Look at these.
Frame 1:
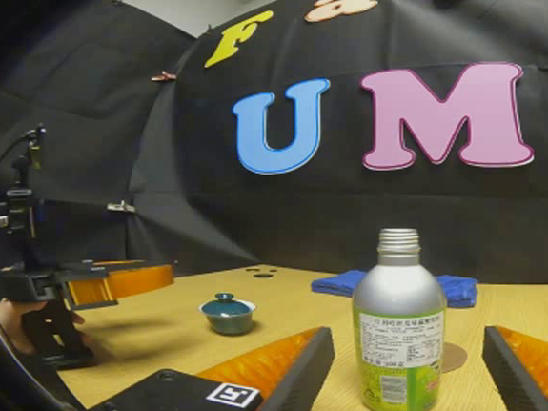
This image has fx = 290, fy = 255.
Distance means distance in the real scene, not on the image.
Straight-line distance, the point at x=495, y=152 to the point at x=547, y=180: 13cm.
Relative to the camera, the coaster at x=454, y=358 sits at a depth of 23cm.
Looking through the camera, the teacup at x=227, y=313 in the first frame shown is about 39cm away.
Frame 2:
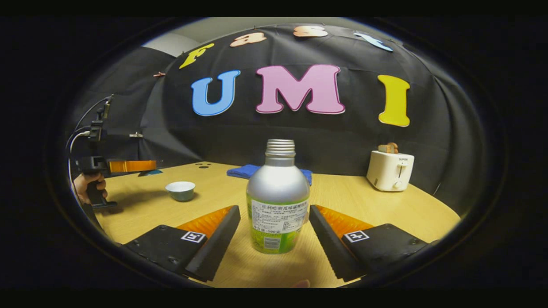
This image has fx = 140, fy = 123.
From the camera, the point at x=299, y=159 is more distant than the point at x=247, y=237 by 44cm.
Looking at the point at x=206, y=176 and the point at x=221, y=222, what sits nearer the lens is the point at x=221, y=222.
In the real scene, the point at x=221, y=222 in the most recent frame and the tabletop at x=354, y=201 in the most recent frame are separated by 35cm, point to point.
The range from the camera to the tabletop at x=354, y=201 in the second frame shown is 30cm.
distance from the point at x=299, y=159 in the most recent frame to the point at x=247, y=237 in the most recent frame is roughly 48cm
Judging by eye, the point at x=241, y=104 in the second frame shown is 59cm from the camera.
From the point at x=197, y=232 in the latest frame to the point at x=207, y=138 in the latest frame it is 73cm.
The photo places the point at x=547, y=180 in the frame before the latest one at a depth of 38cm.
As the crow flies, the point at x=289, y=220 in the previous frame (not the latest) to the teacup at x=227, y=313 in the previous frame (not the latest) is 46cm.
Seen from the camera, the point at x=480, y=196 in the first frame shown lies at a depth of 49cm.
